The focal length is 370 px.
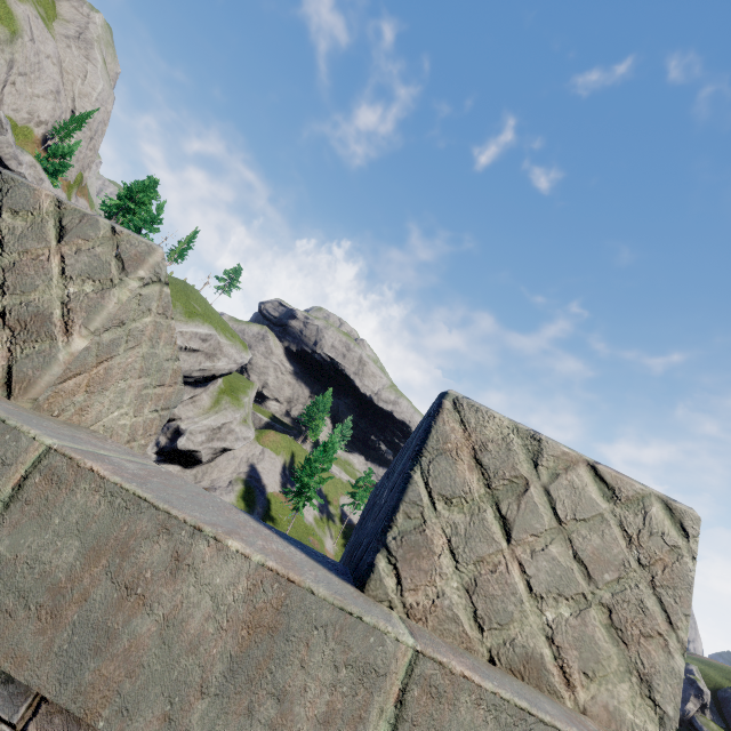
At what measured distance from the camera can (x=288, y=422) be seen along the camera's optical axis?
76875mm

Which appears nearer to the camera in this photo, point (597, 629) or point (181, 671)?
point (181, 671)

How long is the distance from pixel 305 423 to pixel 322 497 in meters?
14.0

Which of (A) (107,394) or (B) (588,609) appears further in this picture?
(A) (107,394)

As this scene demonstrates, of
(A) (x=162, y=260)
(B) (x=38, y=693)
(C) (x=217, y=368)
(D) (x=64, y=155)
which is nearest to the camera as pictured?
(B) (x=38, y=693)

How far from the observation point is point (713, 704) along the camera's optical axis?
6297cm

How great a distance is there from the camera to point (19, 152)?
3003 cm

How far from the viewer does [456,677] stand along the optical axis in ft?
3.60

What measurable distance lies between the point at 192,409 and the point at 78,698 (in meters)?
48.7

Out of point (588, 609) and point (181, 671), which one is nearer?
point (181, 671)

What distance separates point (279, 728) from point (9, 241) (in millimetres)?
2415

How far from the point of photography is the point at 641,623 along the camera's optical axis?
5.01 ft

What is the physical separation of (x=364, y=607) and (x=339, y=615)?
0.54 feet

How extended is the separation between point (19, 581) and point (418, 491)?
1.37 meters

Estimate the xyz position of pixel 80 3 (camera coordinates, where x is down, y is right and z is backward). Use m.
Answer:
(-67.50, -53.21, -68.25)

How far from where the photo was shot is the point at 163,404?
2639mm

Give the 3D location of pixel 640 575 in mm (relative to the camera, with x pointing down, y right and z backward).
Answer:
(914, 1199, -1595)

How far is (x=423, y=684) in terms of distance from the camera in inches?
42.7

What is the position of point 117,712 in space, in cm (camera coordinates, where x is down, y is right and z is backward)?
(94, -68, -100)

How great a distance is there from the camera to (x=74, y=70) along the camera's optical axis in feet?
196

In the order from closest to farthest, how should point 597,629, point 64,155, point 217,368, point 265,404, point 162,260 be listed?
1. point 597,629
2. point 162,260
3. point 217,368
4. point 64,155
5. point 265,404

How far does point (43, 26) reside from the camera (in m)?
54.3

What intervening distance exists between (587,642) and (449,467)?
0.86 metres
